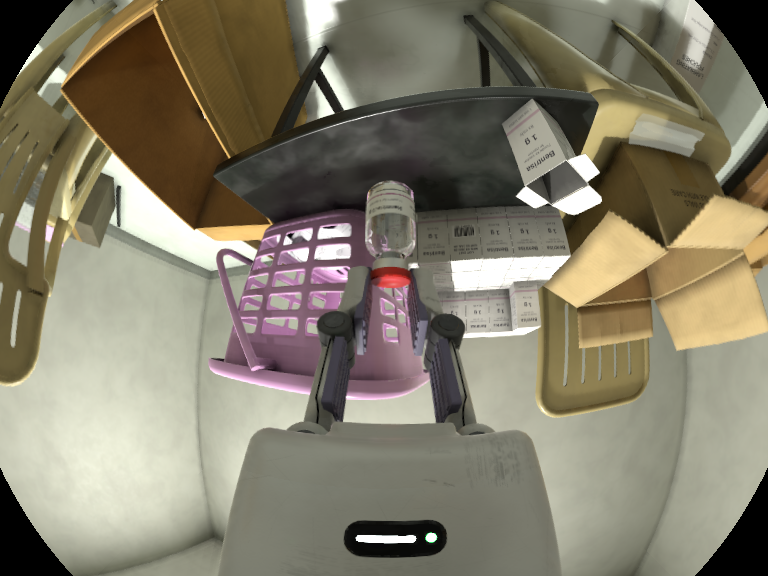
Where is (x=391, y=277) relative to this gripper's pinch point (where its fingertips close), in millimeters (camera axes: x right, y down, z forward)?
(1, -12, -6)

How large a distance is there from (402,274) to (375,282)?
0.056 ft

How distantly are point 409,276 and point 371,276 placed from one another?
0.065 ft

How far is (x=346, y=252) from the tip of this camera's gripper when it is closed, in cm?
23.6

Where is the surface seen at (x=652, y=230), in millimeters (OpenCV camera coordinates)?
(279, -60, 154)

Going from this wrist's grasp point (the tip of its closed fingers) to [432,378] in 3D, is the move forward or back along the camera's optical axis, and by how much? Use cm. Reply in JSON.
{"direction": "back", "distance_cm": 3.4}

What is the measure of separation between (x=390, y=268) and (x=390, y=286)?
1.9 centimetres

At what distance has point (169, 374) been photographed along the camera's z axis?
1385mm

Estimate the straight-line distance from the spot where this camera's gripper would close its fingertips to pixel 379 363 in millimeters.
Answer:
115

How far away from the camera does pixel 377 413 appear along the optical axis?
3.923 ft

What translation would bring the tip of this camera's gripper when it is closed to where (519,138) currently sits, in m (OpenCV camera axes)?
(0.096, -0.116, 0.010)

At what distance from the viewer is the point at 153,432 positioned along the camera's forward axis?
3.636ft

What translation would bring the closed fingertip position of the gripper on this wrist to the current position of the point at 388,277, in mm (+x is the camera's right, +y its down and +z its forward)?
(-1, -12, -6)

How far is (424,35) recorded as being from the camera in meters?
0.358

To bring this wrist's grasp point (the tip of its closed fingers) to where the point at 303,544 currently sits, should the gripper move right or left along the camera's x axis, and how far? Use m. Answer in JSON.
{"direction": "left", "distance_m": 0.018}

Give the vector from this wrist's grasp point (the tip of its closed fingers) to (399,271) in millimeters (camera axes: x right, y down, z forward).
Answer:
(5, -15, -7)

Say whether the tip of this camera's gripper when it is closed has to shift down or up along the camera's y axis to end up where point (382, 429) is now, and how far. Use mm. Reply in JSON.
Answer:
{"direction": "down", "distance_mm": 28}

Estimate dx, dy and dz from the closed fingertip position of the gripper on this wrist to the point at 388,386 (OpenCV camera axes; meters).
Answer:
(0.000, 0.076, 0.068)

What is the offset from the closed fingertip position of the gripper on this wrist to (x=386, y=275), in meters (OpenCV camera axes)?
(-0.002, -0.013, -0.008)

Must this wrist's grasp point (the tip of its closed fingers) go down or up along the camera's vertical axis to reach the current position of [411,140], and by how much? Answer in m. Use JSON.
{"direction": "up", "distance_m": 0.133}
